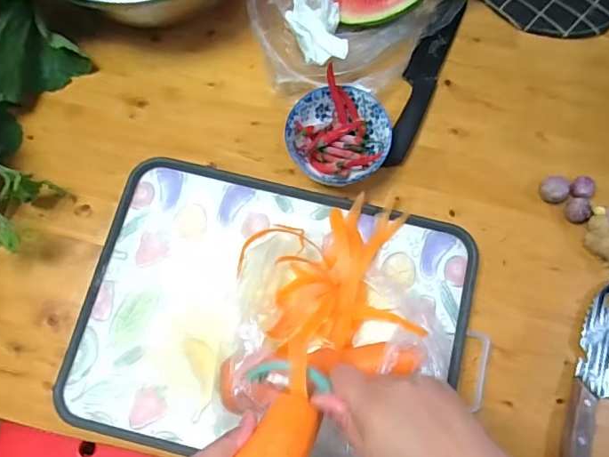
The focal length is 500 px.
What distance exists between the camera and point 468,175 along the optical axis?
1.834 feet

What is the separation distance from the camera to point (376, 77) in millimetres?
572

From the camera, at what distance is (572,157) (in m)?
0.558

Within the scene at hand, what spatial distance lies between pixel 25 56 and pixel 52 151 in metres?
0.107

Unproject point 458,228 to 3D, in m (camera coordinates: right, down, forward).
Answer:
(0.165, 0.000, 0.527)

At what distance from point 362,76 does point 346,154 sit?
9.7cm

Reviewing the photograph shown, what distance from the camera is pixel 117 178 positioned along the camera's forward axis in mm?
565

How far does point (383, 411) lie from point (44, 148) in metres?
0.480

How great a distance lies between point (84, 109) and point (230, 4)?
0.218m

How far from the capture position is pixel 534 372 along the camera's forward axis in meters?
0.505

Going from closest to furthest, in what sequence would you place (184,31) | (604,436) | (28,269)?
(604,436), (28,269), (184,31)

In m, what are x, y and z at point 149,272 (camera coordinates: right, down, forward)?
(-0.162, 0.046, 0.529)

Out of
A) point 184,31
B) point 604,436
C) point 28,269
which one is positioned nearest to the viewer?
point 604,436

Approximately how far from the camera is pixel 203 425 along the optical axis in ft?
1.590

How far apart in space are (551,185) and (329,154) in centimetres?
24.3

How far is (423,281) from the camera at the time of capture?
518 millimetres

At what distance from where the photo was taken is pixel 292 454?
1.113ft

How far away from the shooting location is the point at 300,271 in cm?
51.5

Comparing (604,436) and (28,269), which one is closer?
(604,436)

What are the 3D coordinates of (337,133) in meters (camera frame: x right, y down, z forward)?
(0.036, -0.103, 0.541)

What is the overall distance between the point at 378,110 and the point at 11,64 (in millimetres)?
404

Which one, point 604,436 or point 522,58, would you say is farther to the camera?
point 522,58
